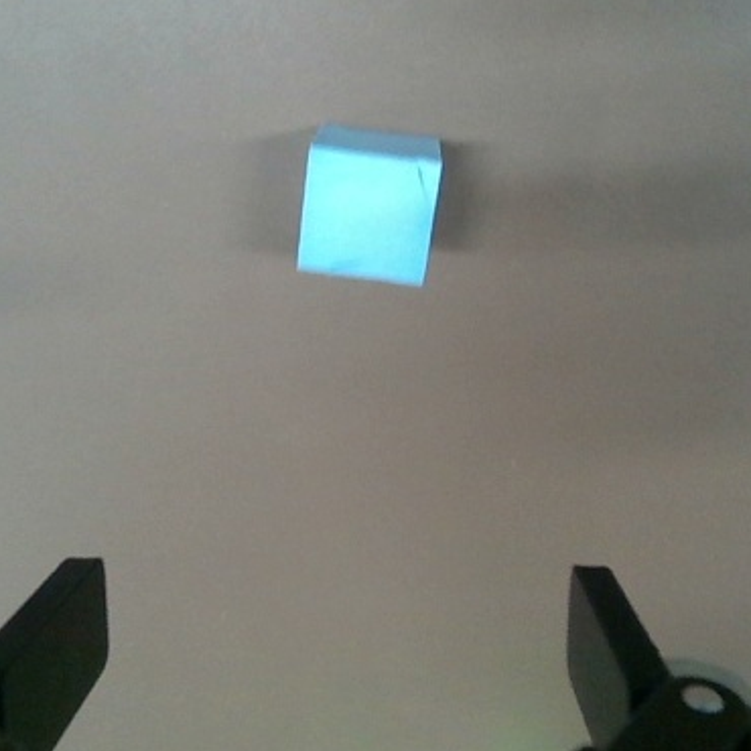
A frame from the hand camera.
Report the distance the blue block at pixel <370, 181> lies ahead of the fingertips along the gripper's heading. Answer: 210 mm
